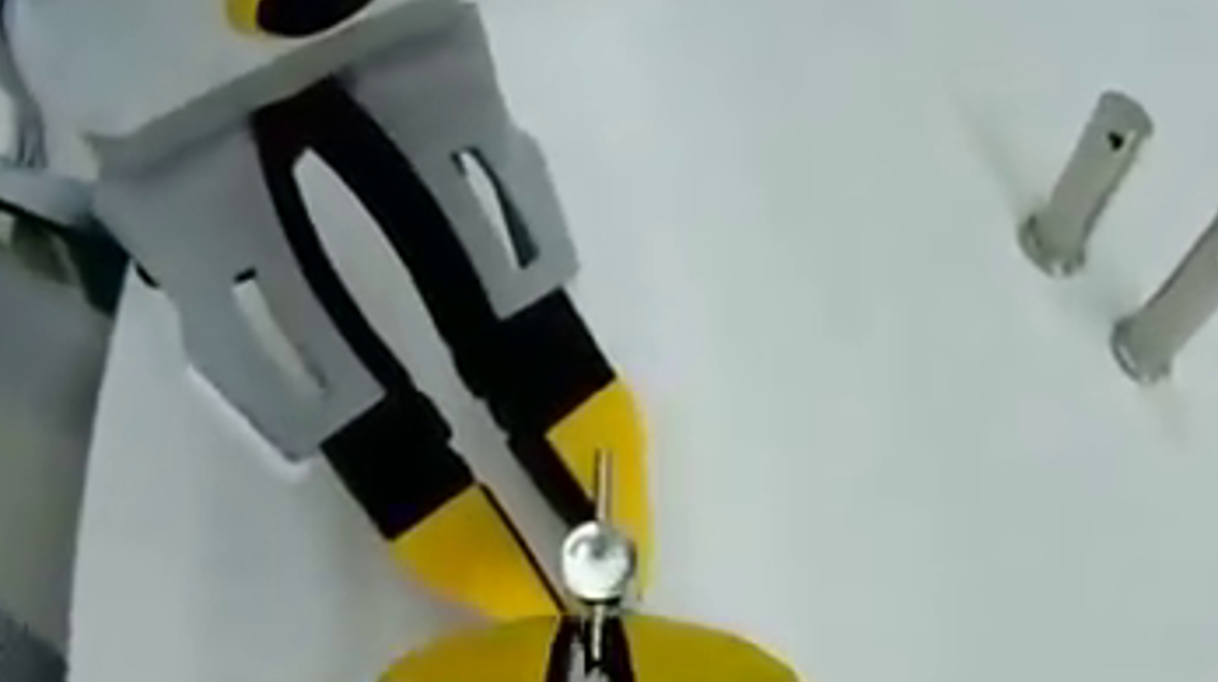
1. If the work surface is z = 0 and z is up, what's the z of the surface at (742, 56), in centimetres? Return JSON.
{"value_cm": 0.0}
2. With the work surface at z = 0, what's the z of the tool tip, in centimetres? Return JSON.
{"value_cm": 4.2}
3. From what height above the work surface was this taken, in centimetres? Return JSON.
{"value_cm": 18.0}
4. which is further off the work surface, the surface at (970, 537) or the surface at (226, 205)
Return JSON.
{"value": "surface at (226, 205)"}
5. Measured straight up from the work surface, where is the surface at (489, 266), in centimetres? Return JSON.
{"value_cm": 6.9}
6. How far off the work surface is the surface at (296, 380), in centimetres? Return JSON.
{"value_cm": 7.3}
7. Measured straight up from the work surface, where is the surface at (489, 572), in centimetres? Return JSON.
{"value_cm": 4.4}
